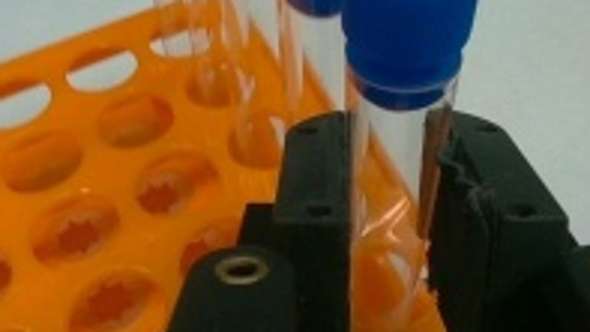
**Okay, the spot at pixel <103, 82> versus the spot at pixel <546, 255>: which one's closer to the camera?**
The spot at pixel <546, 255> is nearer the lens.

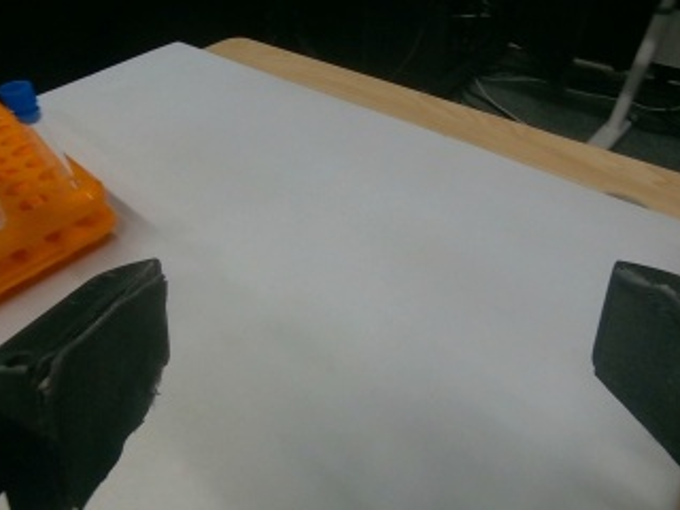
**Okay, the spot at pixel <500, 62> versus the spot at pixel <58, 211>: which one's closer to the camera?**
The spot at pixel <58, 211> is nearer the lens.

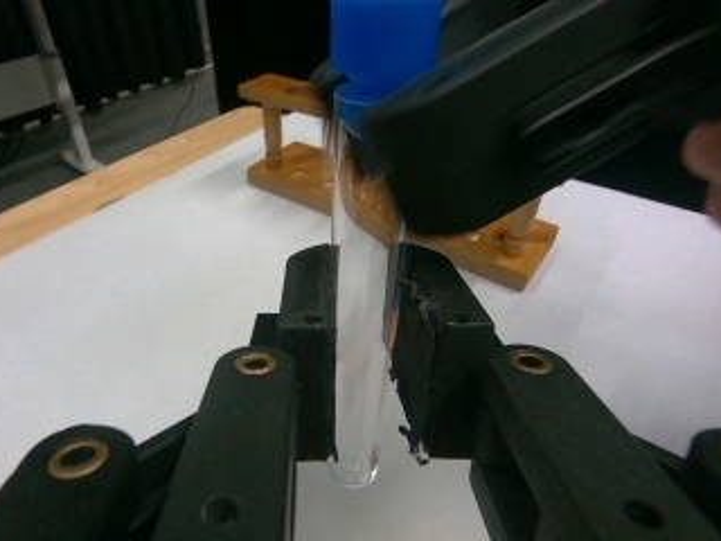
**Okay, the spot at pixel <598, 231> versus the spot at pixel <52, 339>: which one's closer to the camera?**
The spot at pixel <52, 339> is nearer the lens.

